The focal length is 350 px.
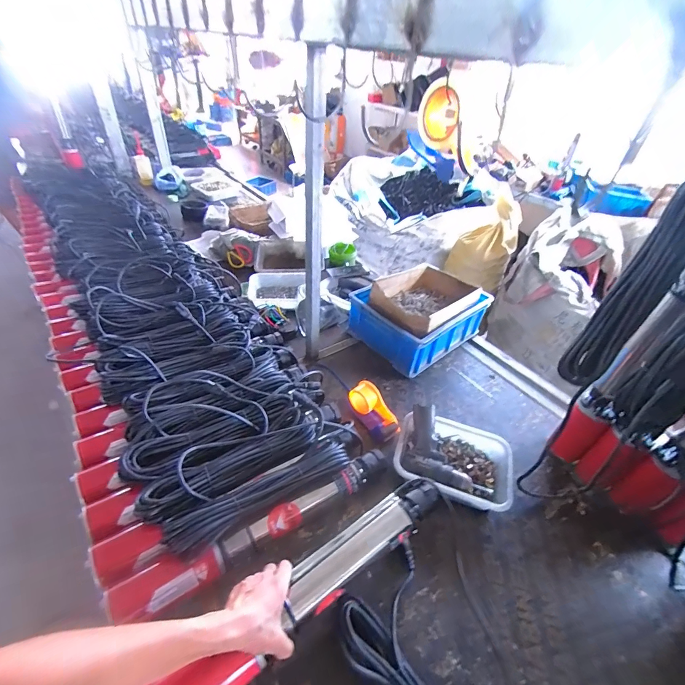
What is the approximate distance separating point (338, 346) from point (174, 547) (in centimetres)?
71.0

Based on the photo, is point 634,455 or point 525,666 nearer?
point 525,666

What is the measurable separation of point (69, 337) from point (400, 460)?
947mm

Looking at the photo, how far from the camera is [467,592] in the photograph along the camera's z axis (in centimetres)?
64.4

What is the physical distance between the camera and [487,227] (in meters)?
2.269

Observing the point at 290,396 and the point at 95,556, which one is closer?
the point at 95,556

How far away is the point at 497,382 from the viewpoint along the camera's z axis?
3.592 ft

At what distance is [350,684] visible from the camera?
0.524 meters

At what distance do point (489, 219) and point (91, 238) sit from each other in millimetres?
2194

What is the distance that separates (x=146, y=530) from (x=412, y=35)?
0.782 meters

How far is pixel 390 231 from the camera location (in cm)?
256.1

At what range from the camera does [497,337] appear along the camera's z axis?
214.6 centimetres

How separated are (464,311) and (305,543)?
798 millimetres

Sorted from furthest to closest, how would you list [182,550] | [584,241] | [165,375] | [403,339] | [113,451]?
[584,241] → [403,339] → [165,375] → [113,451] → [182,550]

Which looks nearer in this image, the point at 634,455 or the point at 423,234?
the point at 634,455

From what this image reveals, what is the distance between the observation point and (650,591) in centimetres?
67.6

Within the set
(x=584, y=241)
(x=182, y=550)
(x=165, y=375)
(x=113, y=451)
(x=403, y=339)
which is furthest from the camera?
(x=584, y=241)

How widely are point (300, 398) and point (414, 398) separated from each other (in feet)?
1.198

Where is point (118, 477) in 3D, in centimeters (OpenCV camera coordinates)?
(-43.7, 26.3, 67.9)

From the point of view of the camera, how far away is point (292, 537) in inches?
26.81

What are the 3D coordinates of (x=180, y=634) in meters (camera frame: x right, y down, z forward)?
(-0.187, 0.336, 0.401)

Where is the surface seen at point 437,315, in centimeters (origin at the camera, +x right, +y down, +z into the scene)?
(27.6, -7.8, 101.3)

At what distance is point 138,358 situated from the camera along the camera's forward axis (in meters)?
0.864
